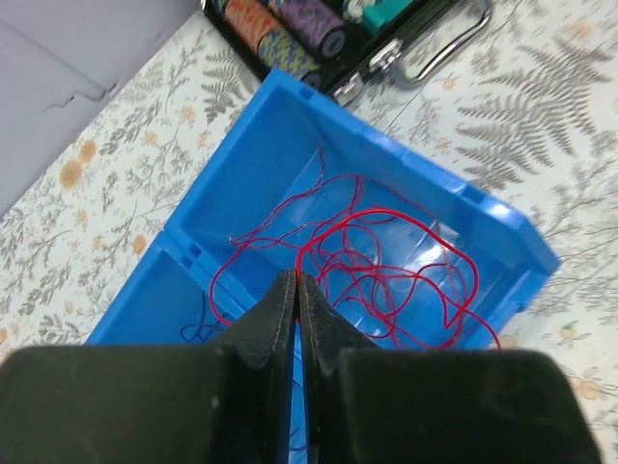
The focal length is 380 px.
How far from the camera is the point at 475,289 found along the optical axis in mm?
308

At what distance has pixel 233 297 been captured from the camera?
265mm

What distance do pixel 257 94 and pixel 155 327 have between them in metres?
0.225

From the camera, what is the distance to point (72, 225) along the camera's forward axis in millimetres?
490

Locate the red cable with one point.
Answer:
(386, 251)

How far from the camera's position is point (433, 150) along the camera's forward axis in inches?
13.51

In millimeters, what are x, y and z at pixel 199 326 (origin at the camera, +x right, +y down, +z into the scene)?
(-103, 91, 382)

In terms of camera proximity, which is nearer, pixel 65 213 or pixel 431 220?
pixel 431 220

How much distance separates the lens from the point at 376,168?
306 mm

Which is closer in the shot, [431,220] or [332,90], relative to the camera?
[431,220]

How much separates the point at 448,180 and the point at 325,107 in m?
0.098

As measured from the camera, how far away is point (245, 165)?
0.309 m

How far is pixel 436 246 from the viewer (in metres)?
0.326

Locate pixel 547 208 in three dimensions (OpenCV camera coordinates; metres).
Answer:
(0.200, -0.022, 0.304)

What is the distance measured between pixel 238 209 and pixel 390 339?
172 millimetres

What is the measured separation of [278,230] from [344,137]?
12.8cm

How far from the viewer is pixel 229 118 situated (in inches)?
16.89

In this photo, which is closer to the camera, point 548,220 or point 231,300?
point 231,300
